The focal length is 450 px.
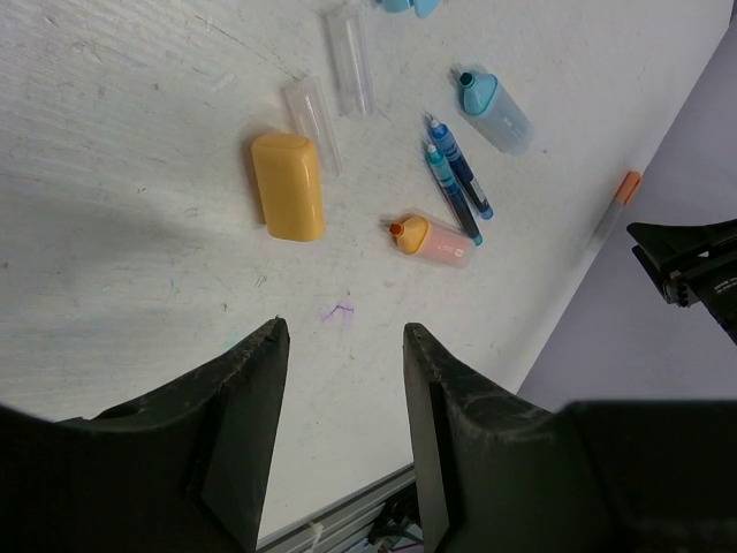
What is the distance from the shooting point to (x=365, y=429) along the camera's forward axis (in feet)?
1.203

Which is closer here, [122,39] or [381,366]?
[122,39]

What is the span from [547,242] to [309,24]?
15.52 inches

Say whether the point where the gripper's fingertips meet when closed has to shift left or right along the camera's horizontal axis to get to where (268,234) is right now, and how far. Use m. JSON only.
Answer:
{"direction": "left", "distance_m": 0.033}

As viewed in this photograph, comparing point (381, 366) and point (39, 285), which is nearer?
point (39, 285)

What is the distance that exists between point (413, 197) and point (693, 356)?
642 millimetres

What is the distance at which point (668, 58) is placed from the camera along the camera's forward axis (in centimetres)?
48.4

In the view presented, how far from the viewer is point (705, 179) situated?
66.7 cm

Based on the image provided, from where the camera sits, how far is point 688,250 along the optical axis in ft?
1.649

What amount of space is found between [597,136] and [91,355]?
0.458 metres

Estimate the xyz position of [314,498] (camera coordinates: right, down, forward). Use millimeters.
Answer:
(-36, 173, 358)

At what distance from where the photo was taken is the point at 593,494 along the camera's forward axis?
0.035 metres

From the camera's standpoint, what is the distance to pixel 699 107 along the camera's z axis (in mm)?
676

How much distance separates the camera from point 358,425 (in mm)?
353

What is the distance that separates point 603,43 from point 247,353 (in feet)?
1.227

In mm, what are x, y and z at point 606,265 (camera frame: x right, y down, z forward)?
(402, -25, 731)

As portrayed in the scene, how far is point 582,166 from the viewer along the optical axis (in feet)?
1.462

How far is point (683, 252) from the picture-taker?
50.5cm

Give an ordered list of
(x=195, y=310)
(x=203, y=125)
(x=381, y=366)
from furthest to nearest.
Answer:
(x=381, y=366)
(x=195, y=310)
(x=203, y=125)

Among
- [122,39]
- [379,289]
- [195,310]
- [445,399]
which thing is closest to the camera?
[445,399]

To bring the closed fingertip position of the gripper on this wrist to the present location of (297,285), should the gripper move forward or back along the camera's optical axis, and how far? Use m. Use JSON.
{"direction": "forward", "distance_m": 0.070}

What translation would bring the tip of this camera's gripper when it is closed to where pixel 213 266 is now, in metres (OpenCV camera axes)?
(-0.052, -0.022, 0.028)

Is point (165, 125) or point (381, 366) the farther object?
point (381, 366)

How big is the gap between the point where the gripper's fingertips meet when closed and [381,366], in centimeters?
19.0

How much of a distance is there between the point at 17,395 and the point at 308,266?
0.399 ft

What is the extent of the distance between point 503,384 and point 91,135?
635 mm

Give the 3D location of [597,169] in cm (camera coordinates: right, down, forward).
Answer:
(25.7, -12.0, 48.6)
